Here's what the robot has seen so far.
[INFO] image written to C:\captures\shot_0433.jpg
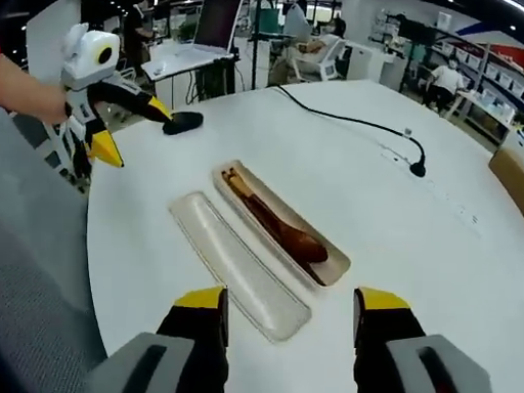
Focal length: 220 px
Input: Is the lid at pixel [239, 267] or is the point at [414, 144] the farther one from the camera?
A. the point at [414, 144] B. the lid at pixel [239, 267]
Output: A
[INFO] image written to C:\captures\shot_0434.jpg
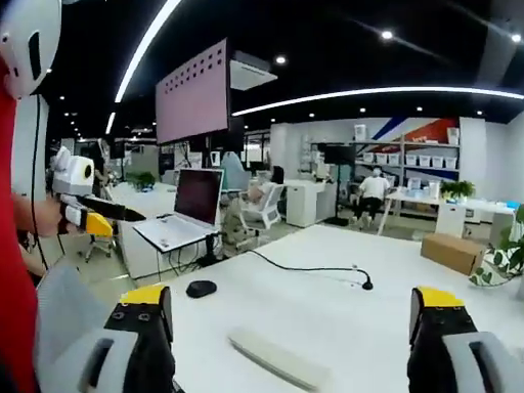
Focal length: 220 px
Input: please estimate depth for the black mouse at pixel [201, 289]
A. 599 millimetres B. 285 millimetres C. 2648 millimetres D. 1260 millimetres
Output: A
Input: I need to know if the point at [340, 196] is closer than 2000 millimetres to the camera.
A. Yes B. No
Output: B
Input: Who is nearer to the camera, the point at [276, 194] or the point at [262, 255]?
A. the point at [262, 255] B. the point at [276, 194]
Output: A
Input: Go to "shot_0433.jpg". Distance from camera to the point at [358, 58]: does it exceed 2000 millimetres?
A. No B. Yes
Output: B
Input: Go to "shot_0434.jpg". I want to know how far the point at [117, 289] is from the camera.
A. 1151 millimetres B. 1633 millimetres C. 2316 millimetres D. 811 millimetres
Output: B
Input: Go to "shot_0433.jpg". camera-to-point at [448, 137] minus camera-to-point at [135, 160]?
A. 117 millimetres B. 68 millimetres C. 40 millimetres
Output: A
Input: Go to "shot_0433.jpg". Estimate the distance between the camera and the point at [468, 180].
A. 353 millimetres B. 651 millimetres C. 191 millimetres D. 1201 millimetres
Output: A
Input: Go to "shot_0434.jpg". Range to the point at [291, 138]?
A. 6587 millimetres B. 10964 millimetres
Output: A
